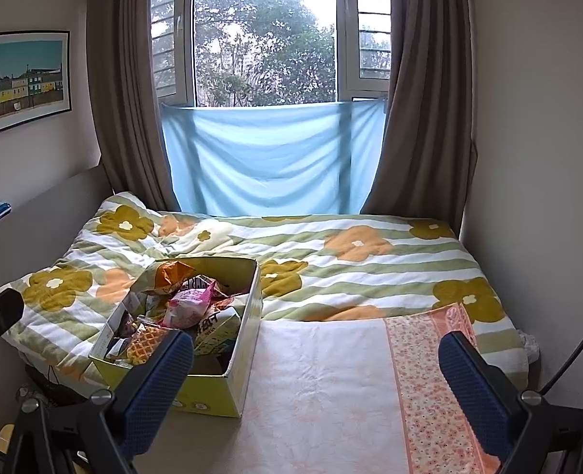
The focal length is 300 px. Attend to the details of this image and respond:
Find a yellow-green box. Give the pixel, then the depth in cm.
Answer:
(217, 396), 35.7 cm

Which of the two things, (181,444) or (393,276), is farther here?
(393,276)

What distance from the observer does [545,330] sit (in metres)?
0.685

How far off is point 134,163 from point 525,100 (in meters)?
1.912

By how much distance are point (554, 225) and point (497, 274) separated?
0.433 m

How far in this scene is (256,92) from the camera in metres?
1.515

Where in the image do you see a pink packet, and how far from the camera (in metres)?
(190, 307), 0.443 metres

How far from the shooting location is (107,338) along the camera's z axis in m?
0.412

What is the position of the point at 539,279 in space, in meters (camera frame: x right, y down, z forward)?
(0.862, 0.137, 0.758)

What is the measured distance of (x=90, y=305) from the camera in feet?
2.834

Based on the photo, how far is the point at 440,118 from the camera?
1.293 m

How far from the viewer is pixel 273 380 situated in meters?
0.468

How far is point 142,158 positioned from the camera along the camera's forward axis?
1489 mm

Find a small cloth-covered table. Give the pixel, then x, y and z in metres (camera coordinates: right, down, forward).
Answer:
(327,413), at (0.053, 0.276, 0.403)

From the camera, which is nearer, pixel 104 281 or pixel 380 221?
pixel 104 281

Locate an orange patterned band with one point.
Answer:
(438, 403)

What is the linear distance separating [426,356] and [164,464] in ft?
1.609

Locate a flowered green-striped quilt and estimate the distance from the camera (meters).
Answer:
[361,259], 1.122 meters

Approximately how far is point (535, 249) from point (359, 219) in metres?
0.831

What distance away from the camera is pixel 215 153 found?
1.634 metres

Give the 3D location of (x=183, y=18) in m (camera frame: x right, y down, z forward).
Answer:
(-0.667, -1.308, 1.330)

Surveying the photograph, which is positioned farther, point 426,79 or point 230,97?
point 230,97
